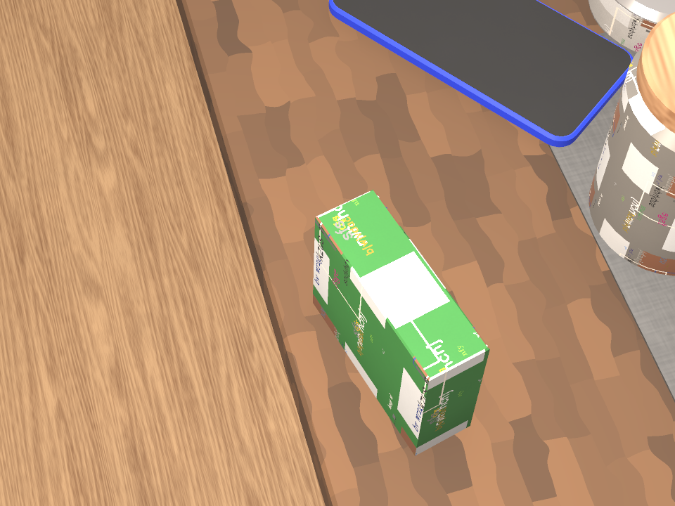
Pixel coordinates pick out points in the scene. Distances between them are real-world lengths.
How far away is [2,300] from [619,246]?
0.936 metres

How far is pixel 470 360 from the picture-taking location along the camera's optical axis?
567 millimetres

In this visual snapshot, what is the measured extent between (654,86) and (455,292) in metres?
0.143

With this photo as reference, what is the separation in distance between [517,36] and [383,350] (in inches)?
9.08

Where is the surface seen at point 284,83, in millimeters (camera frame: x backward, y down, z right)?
(-737, -90, -28)

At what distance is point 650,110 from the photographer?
59.9 centimetres

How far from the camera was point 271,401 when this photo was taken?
1.412 meters

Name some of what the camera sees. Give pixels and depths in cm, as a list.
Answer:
- box [396,322]: 57.4 cm

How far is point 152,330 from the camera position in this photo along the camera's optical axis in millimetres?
1452

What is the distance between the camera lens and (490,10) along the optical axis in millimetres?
756

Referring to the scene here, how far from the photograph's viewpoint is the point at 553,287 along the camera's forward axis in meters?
0.674

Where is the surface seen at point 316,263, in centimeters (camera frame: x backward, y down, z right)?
(-63.1, 0.5, -1.0)

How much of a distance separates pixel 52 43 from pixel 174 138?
207 millimetres

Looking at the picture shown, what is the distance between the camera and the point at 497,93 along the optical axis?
2.377 feet

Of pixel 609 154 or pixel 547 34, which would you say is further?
pixel 547 34

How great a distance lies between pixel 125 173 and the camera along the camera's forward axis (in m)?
1.558

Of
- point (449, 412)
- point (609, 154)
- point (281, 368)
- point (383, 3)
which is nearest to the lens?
point (449, 412)

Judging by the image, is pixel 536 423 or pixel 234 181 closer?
pixel 536 423
